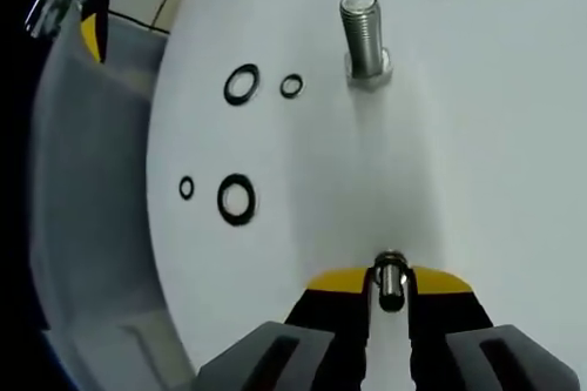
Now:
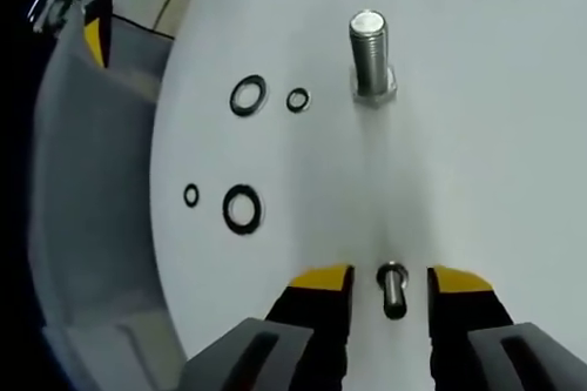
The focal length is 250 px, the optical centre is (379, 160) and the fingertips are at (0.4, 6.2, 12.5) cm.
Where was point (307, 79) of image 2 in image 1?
[301, 65]
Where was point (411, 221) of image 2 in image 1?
[409, 209]
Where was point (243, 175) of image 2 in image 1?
[237, 164]
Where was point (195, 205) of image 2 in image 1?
[190, 198]
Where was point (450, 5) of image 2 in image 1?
out of view
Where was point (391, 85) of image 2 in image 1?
[386, 67]
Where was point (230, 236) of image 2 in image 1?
[225, 228]
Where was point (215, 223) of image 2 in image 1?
[210, 215]
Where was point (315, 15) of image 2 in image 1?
[309, 4]
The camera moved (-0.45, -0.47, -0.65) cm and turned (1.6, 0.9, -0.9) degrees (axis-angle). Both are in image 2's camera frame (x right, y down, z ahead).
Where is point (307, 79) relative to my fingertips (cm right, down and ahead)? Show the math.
In image 1: (301, 65)
Lens distortion: small
Without the rotation = (301, 65) rotated by (-1.6, -0.9, 0.9) degrees = (299, 71)
Parallax in x = 299 - 307 = -8 px, too small to triangulate
Estimated depth: about 17.2 cm
Right of the camera: about -5.3 cm
Down from the camera: about -6.0 cm
From the fingertips = (right, down, depth) - fingertips = (-5.3, -6.0, 17.2) - (0.4, 6.2, 12.5) = (-5.7, -12.2, 4.7) cm
Between the fingers? no
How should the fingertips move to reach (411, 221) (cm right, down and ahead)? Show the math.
In image 1: (409, 209)
Lens distortion: small
Without the rotation = (409, 209) rotated by (-1.6, -0.9, 0.9) degrees = (404, 217)
Parallax in x = 404 - 411 = -7 px, too small to triangulate
Estimated depth: about 15.0 cm
Right of the camera = (x - centre x) * depth / focal length = (411 - 379) * 15.0 / 250 = 1.9 cm
Down from the camera = (y - centre y) * depth / focal length = (221 - 160) * 15.0 / 250 = 3.7 cm
From the fingertips = (right, down, depth) - fingertips = (1.9, 3.7, 15.0) - (0.4, 6.2, 12.5) = (1.5, -2.5, 2.5) cm
Between the fingers? no
